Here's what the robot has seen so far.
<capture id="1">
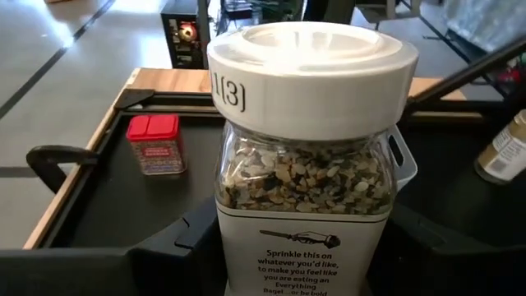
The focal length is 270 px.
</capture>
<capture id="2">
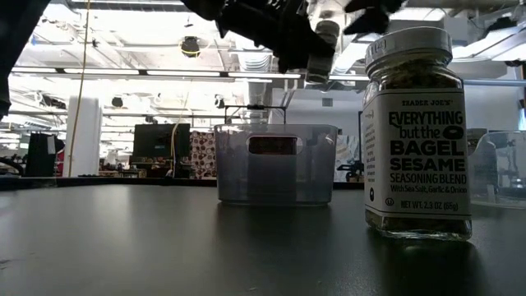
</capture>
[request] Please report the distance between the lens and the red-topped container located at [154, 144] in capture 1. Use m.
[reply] Roughly 0.367 m from the viewpoint.
